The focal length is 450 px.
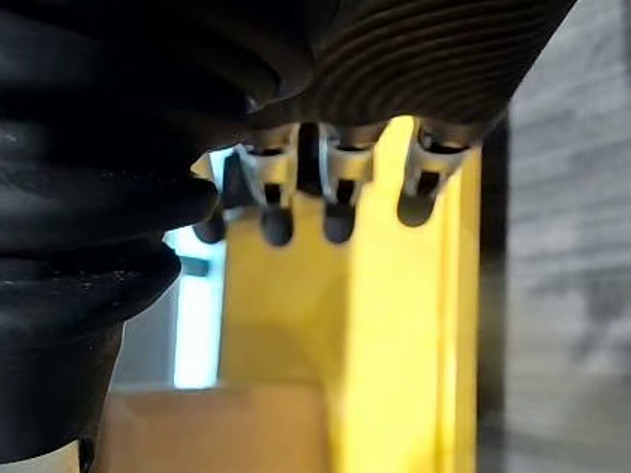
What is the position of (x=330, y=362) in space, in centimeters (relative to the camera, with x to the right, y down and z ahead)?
(2.0, 16.2, 56.6)

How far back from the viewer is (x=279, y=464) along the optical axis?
507 mm

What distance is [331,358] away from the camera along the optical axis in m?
0.566

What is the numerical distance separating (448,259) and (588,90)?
0.325 metres

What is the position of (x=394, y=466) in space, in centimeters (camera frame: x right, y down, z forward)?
(8.7, 24.8, 47.2)

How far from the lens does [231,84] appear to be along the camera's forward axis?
66 mm

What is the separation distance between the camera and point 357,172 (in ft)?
0.514

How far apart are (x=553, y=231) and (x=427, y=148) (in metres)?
0.567

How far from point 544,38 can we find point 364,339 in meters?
0.474

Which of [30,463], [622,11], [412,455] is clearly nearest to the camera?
[30,463]

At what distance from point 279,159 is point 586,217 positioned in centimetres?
57.2

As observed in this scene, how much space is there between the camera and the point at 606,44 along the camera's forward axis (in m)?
0.637

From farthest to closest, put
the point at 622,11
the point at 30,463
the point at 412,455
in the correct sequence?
the point at 622,11
the point at 412,455
the point at 30,463

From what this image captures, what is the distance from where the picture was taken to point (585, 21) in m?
0.664

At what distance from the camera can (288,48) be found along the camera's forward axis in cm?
6.7

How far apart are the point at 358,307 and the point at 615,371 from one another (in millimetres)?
295

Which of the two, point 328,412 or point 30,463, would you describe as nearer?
point 30,463

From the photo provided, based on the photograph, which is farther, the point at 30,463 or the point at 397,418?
the point at 397,418

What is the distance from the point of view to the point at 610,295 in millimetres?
553

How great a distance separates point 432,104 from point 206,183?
0.054 meters

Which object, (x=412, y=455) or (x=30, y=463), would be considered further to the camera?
(x=412, y=455)

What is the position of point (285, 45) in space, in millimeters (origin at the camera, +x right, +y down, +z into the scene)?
(-4, -26, 67)

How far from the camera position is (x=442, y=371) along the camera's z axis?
478mm
